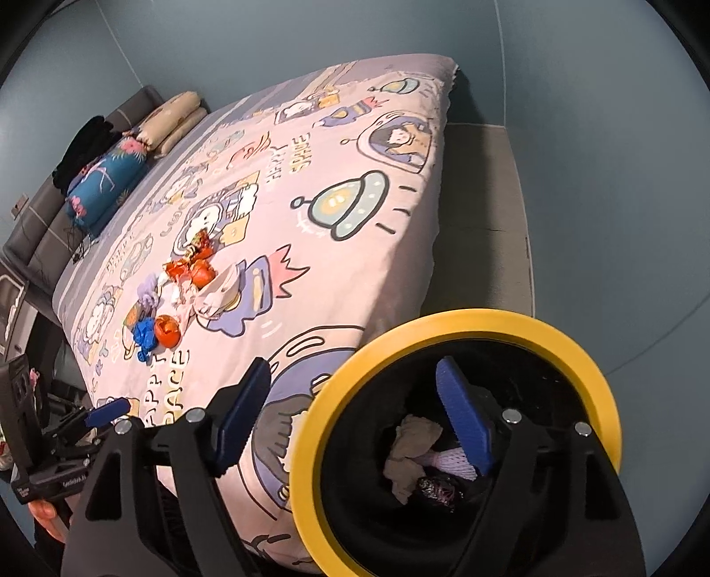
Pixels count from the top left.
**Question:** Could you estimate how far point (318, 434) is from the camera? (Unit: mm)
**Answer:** Measured from the camera, point (318, 434) is 194 mm away.

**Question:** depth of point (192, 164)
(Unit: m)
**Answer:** From the lens, point (192, 164) is about 0.892 m away.

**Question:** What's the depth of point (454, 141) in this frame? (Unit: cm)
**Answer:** The distance between the lens and point (454, 141) is 123.5 cm.

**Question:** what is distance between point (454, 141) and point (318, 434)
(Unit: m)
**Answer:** The 3D distance between point (454, 141) and point (318, 434) comes to 1.484 m.

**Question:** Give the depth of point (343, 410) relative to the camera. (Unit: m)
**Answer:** In camera coordinates, point (343, 410) has a depth of 0.209 m.

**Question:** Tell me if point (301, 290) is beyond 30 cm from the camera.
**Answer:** yes

